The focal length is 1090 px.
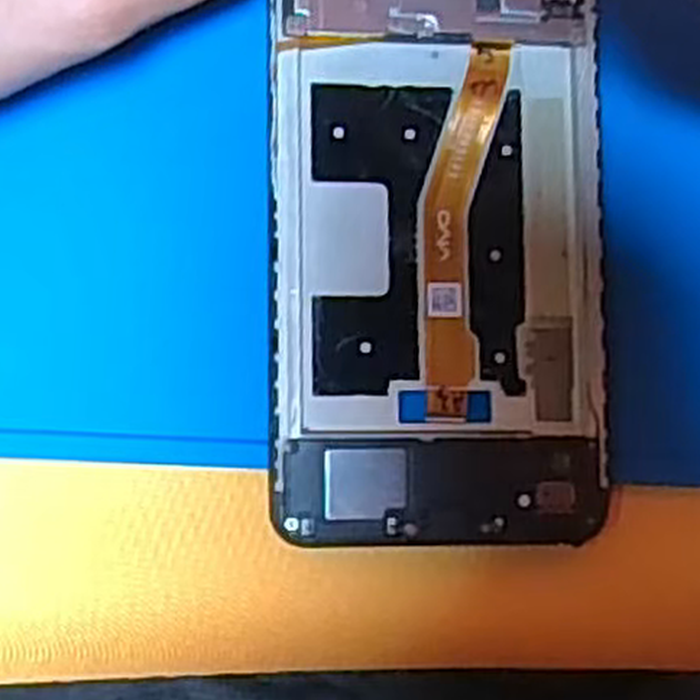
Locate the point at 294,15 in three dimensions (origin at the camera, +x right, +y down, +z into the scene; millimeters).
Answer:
(-12, -71, 229)

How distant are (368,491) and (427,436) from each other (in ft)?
0.06

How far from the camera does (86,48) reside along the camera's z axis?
0.20 meters

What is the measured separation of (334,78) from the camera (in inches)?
9.17

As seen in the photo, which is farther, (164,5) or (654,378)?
(654,378)

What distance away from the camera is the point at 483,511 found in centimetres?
22.7

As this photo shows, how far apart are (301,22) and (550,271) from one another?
7.5cm

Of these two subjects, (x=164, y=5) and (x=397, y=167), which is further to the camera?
(x=397, y=167)

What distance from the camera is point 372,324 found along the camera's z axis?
0.754 ft

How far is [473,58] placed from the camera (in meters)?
0.24

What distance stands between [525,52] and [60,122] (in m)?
0.10

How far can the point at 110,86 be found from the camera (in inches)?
9.03

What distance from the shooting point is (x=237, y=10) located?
233 mm

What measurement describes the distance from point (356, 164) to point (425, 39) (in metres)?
0.03

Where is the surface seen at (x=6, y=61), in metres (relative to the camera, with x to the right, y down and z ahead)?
(-0.062, -0.052, 0.194)

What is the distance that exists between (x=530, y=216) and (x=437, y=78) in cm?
3.6

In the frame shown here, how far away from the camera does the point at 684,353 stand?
24.2cm

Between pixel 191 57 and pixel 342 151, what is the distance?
1.51 inches

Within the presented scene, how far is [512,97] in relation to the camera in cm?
23.9

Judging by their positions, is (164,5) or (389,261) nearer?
(164,5)

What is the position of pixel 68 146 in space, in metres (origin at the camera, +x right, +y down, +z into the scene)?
(-0.060, -0.043, 0.229)
